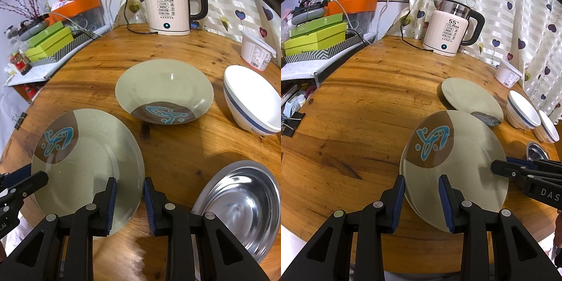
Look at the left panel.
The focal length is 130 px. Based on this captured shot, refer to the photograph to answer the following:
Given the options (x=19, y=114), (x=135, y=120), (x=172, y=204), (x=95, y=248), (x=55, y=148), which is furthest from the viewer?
(x=19, y=114)

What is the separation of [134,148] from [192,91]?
13.1 centimetres

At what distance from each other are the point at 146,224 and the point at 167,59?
262 millimetres

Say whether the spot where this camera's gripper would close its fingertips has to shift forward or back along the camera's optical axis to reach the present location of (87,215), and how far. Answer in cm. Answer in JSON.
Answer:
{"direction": "back", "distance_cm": 6.3}

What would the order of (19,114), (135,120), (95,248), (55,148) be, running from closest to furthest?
1. (95,248)
2. (55,148)
3. (135,120)
4. (19,114)

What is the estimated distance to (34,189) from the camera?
104 millimetres

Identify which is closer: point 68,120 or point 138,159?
point 138,159

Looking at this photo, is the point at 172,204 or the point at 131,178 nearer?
the point at 172,204

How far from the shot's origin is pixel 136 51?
0.280 m

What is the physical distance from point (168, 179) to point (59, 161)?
0.441 ft

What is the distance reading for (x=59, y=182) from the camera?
0.136 metres

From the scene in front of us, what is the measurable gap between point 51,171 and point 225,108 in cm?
27.0

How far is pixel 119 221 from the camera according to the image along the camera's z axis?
0.344ft

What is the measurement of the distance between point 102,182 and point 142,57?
274 millimetres

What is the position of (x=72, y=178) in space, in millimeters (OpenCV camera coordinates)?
(-79, 44, 137)

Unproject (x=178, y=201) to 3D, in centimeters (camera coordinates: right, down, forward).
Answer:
(4.3, 6.5, 13.1)

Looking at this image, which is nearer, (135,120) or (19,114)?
(135,120)

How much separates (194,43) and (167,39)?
3.11 inches

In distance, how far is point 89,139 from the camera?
0.144 metres

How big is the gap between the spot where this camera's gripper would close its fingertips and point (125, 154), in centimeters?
2.9

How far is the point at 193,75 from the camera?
19.2cm

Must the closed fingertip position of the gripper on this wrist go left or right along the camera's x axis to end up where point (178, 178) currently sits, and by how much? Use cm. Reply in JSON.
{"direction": "right", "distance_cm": 5.5}

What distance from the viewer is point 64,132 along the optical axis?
147mm

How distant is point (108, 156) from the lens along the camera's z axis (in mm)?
135

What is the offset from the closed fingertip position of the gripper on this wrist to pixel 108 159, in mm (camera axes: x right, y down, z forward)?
(-22, -23, 8)

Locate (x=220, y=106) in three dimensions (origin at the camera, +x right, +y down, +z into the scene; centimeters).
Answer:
(12.8, -5.4, 17.9)

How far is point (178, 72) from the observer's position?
202 mm
